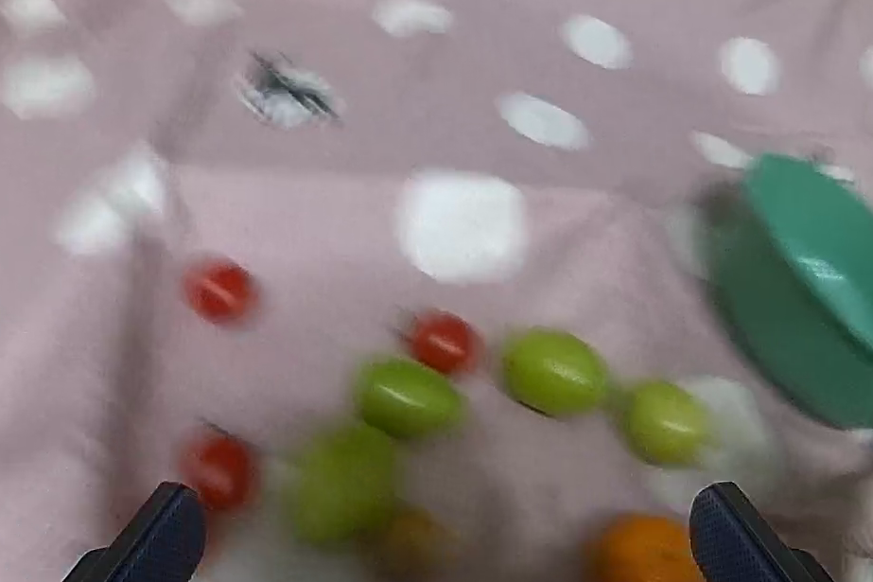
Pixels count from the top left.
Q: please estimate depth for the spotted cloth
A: 16.7 in
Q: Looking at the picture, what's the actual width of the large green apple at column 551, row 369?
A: 1.8 in
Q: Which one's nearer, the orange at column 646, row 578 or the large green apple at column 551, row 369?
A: the orange
